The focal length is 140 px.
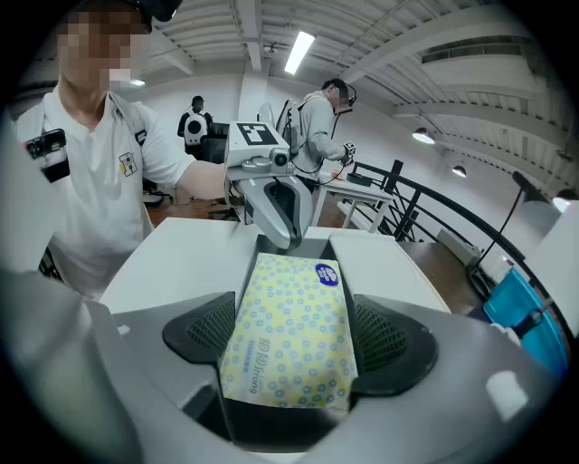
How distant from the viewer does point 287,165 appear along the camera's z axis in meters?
0.187

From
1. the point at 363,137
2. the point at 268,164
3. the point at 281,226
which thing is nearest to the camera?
the point at 281,226

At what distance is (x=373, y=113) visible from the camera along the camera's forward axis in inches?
99.24

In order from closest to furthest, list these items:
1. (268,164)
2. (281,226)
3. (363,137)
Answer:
(281,226) < (268,164) < (363,137)

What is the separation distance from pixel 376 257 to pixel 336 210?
2.550 m

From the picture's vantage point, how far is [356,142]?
2.899 m

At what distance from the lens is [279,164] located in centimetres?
18.2

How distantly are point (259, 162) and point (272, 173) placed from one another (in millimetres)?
24

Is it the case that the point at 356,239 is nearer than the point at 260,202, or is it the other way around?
the point at 260,202

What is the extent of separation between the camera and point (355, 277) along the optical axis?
148mm

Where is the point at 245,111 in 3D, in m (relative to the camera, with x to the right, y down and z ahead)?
(-1.038, -2.777, 2.476)

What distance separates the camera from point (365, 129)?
107.11 inches

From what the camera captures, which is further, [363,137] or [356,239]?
[363,137]

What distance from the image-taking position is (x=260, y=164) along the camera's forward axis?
6.52 inches

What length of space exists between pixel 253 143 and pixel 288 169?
0.060 m

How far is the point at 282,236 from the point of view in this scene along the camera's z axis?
12.9cm

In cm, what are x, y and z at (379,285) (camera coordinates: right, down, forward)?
(10.5, 6.4, 13.9)

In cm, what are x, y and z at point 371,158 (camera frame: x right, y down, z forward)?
(216.9, -196.2, 310.7)

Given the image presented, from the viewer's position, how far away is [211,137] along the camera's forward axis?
1284 mm

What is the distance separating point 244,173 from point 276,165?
0.149 ft

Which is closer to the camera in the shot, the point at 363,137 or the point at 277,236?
the point at 277,236

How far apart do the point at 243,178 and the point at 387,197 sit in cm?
142.0

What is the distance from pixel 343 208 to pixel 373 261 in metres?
2.660
